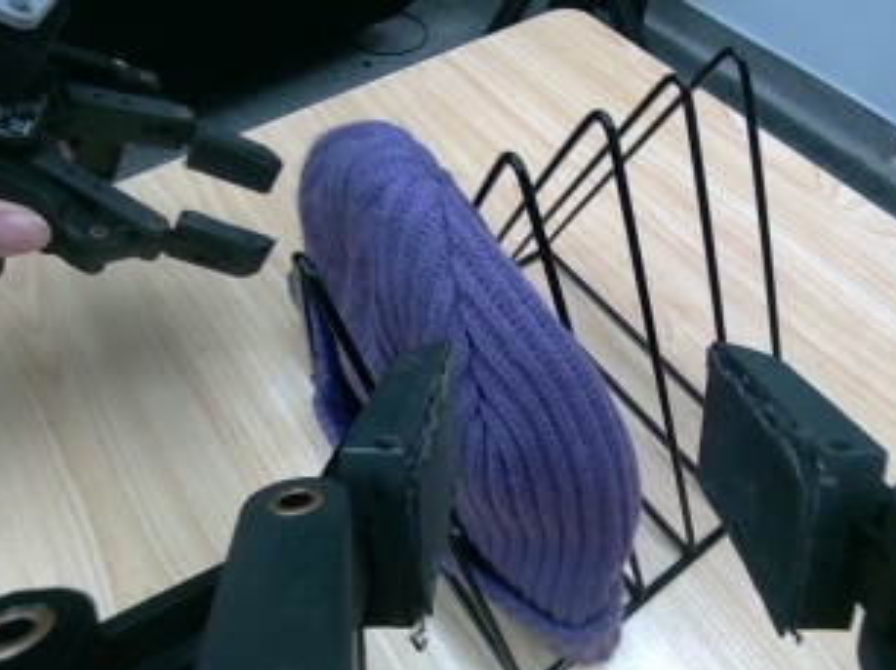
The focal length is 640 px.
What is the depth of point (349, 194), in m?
0.174
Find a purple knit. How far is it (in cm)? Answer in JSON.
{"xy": [426, 285], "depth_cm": 16.0}
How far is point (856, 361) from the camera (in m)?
0.351
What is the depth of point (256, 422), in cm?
32.7
